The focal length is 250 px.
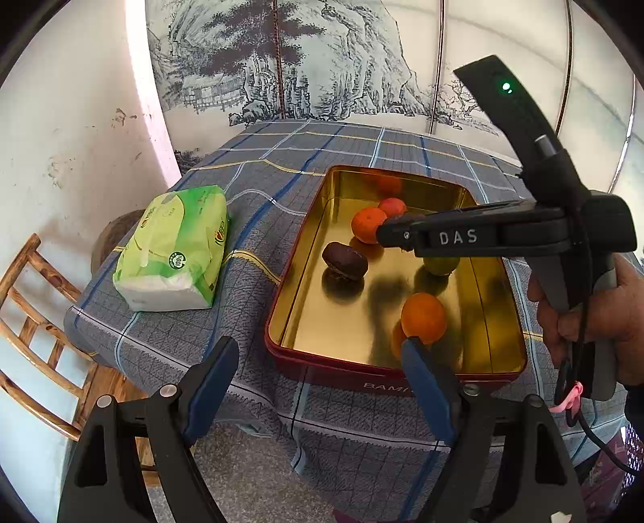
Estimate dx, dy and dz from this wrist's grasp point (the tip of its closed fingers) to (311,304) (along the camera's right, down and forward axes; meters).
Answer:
(-0.007, -0.009, 0.078)

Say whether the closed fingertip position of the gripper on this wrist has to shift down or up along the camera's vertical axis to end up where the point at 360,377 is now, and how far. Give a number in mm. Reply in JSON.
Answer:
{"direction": "down", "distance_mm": 26}

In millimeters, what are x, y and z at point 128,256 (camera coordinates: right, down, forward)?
(-174, -16, 175)

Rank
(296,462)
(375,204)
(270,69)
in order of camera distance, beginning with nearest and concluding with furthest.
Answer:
(296,462)
(375,204)
(270,69)

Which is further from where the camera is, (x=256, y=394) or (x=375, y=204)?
(x=375, y=204)

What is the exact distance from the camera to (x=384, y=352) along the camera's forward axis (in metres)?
0.180

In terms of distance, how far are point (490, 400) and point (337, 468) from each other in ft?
0.424

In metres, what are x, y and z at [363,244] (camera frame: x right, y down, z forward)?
(0.045, -0.031, 0.258)

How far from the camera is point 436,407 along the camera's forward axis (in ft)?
0.226

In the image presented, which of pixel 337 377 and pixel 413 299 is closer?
pixel 337 377

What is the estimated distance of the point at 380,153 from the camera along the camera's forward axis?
43.6 cm

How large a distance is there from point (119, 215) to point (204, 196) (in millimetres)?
787

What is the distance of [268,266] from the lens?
0.223 metres

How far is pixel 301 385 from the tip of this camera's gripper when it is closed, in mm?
58

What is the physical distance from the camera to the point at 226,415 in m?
0.139

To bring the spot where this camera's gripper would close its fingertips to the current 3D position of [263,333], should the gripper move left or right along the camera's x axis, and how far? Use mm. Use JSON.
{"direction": "left", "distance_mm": 41}

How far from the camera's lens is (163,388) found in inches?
2.69

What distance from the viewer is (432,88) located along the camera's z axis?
1.835ft

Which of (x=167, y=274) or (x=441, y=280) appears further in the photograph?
(x=441, y=280)

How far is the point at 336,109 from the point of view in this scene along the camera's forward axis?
670 millimetres

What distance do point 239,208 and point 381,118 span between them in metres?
0.651

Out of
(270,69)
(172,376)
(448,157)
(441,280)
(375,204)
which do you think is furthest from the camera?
(270,69)

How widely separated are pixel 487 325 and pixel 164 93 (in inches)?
43.75

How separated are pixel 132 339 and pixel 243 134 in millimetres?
569

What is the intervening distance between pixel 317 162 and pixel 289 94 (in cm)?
46.2

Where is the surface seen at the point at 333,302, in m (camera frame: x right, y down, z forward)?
(0.011, 0.024, 0.210)

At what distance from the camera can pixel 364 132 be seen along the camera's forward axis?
20.96 inches
